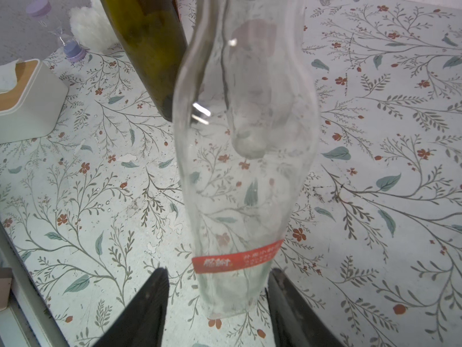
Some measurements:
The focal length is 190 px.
- gripper has to go left to reach the white tissue box at (x=16, y=114)?
- yes
- what's the in-plane offset to the bottle at (x=145, y=23) from the tool tip's line
Round it.
- left by 8 cm; up by 12 cm
- If I want the jaws centered on the white tissue box at (x=16, y=114) vertically in the wrist view, how far up or down do I go? Round it.
- up by 2 cm
